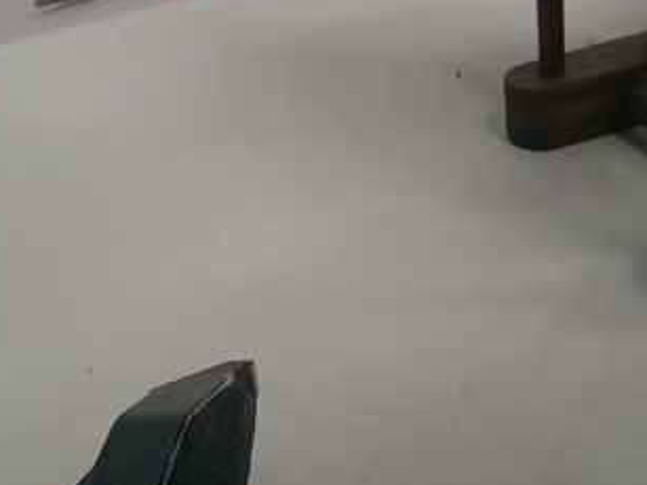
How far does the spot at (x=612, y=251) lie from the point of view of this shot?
19.0 cm.

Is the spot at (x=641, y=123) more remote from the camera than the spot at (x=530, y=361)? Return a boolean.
True

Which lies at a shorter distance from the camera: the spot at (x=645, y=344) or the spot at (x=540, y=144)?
The spot at (x=645, y=344).

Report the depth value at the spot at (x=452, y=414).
15.2 cm.

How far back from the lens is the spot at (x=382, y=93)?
29.2 cm.

